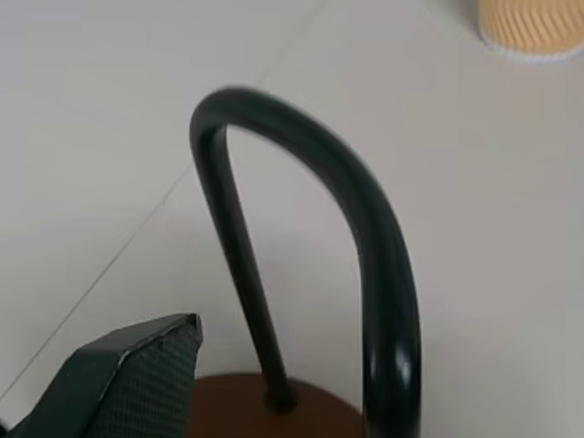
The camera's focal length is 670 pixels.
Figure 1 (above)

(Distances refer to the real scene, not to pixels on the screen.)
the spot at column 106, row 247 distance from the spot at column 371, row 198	200 millimetres
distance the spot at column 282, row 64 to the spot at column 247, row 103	231 millimetres
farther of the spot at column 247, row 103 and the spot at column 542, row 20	the spot at column 542, row 20
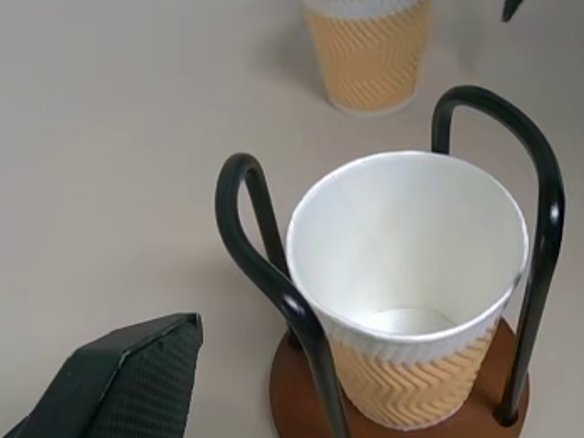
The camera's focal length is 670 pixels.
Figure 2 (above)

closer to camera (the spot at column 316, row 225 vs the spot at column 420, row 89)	the spot at column 316, row 225
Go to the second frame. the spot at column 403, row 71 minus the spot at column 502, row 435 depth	116 millimetres
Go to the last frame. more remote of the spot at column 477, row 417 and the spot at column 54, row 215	the spot at column 54, row 215
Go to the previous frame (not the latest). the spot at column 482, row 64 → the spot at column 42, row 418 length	282 millimetres
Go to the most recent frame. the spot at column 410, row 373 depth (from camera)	195 millimetres
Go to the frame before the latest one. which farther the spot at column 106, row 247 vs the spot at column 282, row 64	the spot at column 282, row 64
